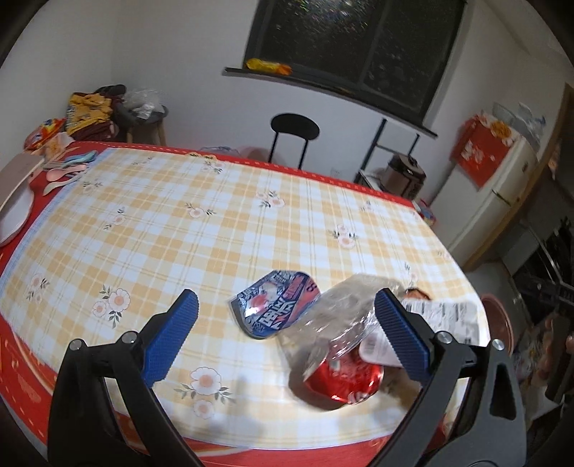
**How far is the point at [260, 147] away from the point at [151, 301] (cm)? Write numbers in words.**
One hundred twenty-five centimetres

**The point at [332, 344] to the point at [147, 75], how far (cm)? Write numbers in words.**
One hundred forty-nine centimetres

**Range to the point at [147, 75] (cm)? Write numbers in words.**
Eighty-six centimetres

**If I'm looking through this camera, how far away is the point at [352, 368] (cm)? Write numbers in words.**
Twenty-four centimetres

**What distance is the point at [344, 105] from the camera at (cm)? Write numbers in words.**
One hundred nineteen centimetres

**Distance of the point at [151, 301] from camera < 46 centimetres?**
Yes

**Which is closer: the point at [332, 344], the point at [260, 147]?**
The point at [332, 344]

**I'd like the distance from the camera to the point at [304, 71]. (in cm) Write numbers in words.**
One hundred ten centimetres

